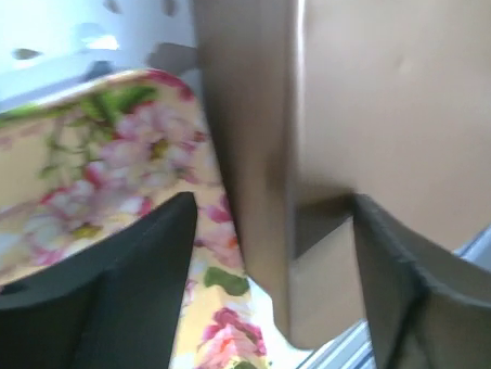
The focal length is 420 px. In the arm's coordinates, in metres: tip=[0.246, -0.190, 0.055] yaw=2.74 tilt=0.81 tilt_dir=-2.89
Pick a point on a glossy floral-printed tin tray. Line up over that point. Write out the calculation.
Glossy floral-printed tin tray: pixel (44, 178)
Spot straight below the gripper: (273, 200)
Gap right in the picture ≈ -0.061 m
Gap up in the picture ≈ 0.012 m
Picture right, in the arm's axes = (cos(yaw), sin(yaw)) = (cos(2.74), sin(2.74)) = (-0.920, 0.391)
Picture up, in the arm's axes = (-sin(yaw), cos(yaw)) = (-0.391, -0.920)
Move = gap right · picture right + gap up · picture up = -0.061 · (-0.920, 0.391) + 0.012 · (-0.391, -0.920) = (0.051, -0.035) m
New position = tip + move = (0.246, -0.190) + (0.051, -0.035) = (0.297, -0.225) m
Distance to move = √(0.051² + (-0.035)²) = 0.062 m
Lined up to begin with (within 0.02 m)? 0.062 ≥ 0.02, so no
